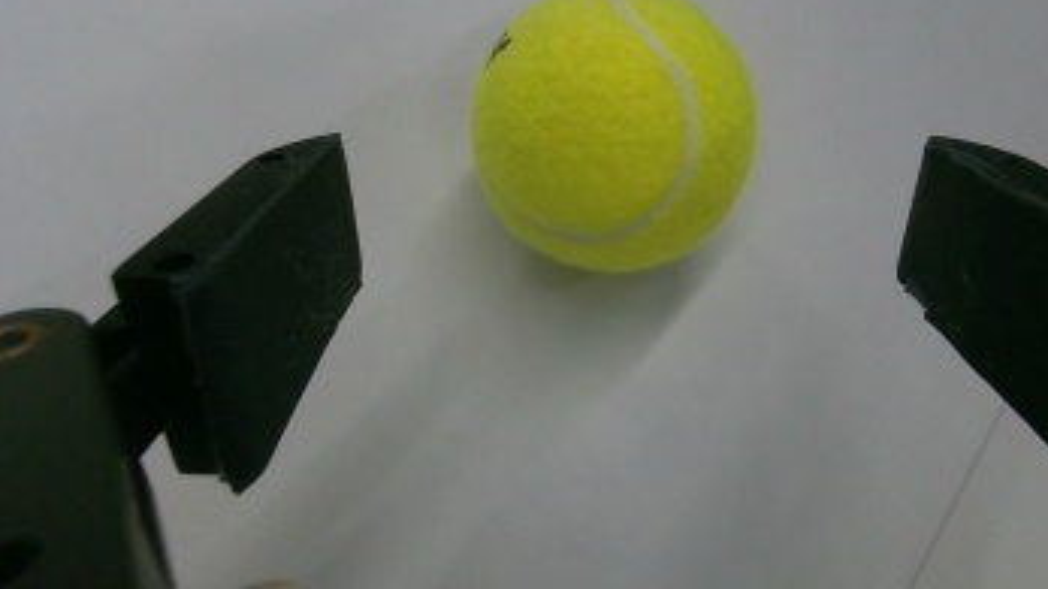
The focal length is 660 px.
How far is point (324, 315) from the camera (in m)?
0.09
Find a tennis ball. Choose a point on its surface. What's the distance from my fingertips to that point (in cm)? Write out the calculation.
Where the fingertips would meet: at (618, 198), depth ≈ 10.8 cm
Tennis ball: at (614, 95), depth ≈ 12.5 cm
Ahead = object depth − fingertip depth = 12.5 − 10.8 = 1.7 cm
Right of the fingertips ≈ 0.0 cm
Down from the fingertips ≈ -2.0 cm
Total distance = √(ahead² + right² + down²) = √(1.7² + 0.0² + (-2.0)²) = 2.6 cm
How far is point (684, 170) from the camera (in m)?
0.13
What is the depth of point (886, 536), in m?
0.16
